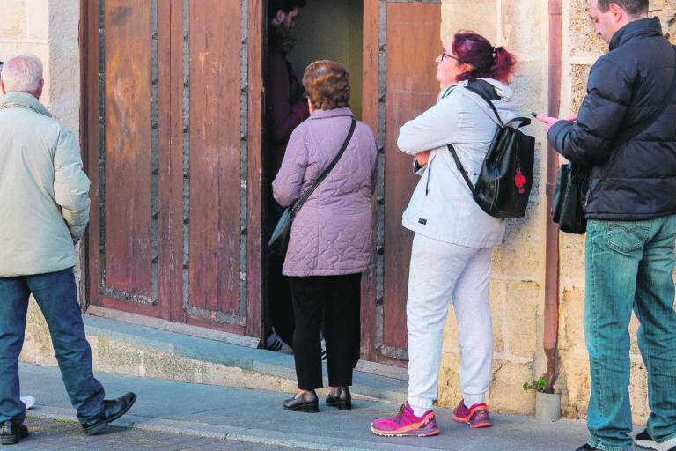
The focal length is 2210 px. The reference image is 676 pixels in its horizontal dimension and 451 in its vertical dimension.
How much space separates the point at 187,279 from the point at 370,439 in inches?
142

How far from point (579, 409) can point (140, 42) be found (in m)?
4.32

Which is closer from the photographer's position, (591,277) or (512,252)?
(591,277)

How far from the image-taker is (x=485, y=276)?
34.1 ft

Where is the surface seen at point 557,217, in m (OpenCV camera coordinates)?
(0.93, -0.04, 9.32)

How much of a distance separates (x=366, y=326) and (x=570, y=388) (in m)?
1.98

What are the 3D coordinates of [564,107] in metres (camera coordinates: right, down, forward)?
(1.08, -0.56, 10.48)

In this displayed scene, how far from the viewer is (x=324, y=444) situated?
1007 cm

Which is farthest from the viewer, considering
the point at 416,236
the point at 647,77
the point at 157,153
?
the point at 157,153

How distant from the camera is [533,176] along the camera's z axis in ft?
35.1

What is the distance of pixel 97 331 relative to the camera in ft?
44.6

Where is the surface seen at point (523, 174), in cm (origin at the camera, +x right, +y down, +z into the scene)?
(83, -23, 994)

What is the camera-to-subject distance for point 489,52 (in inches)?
400

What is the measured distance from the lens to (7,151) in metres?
10.0

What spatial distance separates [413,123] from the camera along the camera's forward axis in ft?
33.2

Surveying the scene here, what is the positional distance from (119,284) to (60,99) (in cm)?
126

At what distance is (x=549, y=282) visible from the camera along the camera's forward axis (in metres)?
10.6

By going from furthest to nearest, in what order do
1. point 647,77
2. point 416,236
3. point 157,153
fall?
point 157,153 > point 416,236 > point 647,77

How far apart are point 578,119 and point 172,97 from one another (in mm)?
5054

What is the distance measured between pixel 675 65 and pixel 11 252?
3193 mm

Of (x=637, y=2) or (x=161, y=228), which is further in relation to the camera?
(x=161, y=228)

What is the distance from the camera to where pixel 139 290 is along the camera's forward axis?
45.5ft
